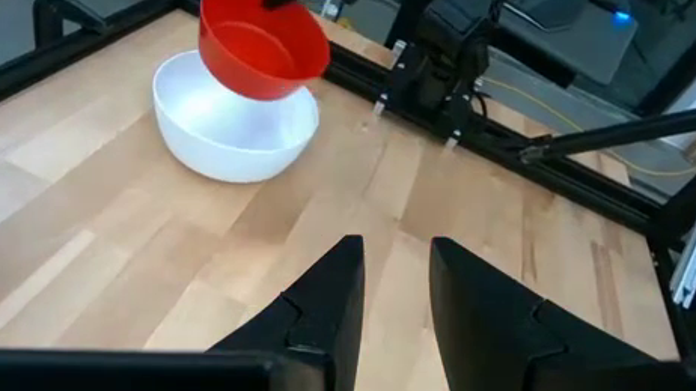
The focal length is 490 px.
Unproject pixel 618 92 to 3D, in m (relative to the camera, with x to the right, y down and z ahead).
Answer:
(1.955, -0.747, 3.467)

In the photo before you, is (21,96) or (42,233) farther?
(21,96)

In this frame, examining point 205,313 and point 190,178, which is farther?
point 190,178

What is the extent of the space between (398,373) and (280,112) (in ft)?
0.910

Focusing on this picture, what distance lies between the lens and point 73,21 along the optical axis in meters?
0.530

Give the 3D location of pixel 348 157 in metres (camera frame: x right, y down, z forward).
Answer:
(0.001, -0.044, 0.558)

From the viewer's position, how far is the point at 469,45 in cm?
57.2

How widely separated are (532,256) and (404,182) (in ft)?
0.545

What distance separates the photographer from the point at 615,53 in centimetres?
101.3

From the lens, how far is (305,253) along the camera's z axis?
0.439 meters

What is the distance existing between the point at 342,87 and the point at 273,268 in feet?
1.065

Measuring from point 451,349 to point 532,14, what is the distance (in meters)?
1.012

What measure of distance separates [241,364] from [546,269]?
56.1cm

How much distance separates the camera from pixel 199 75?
0.490m

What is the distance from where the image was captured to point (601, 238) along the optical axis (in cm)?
62.6

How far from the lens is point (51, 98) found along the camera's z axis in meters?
0.459

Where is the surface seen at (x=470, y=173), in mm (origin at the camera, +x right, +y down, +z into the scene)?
(157, -28, 623)

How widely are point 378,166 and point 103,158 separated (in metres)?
0.287

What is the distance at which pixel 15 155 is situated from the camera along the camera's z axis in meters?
0.401

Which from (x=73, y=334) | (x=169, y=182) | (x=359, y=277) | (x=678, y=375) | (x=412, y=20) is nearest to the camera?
(x=678, y=375)

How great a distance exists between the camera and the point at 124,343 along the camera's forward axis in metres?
0.331

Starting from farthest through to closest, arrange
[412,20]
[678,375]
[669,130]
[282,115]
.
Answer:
[412,20] → [669,130] → [282,115] → [678,375]

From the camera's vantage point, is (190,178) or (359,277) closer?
(359,277)
